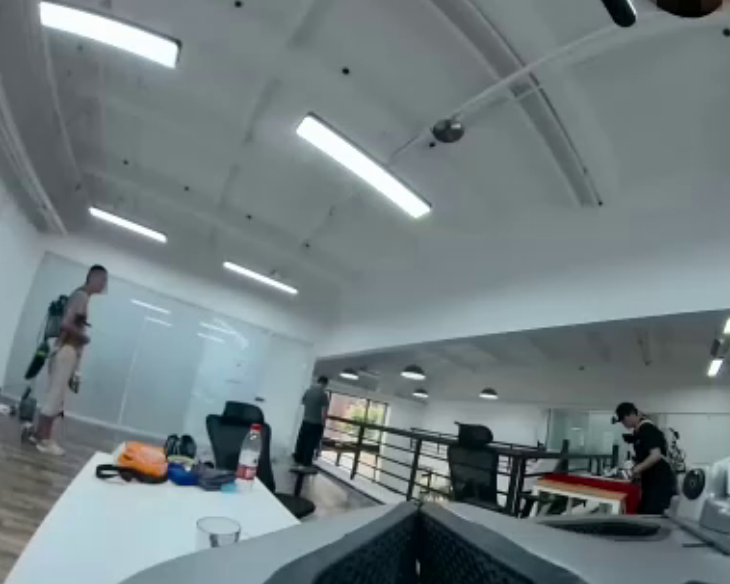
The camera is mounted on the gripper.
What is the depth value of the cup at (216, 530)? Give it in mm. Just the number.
378
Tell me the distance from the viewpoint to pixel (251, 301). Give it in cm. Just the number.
586.5
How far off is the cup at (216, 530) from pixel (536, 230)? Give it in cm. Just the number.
345.1
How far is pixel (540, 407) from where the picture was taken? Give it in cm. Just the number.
411.0
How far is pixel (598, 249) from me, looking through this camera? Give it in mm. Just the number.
2203
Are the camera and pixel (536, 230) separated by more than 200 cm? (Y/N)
Y
